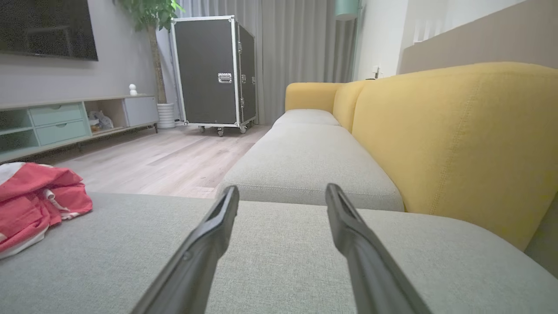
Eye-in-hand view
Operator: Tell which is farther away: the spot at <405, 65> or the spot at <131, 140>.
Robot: spot at <131, 140>
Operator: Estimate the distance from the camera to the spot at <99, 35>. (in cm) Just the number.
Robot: 225
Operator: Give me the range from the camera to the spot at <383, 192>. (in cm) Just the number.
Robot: 60
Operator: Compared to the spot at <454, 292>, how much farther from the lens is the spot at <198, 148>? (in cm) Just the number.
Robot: 194
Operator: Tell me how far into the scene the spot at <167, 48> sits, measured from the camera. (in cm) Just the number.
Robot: 319
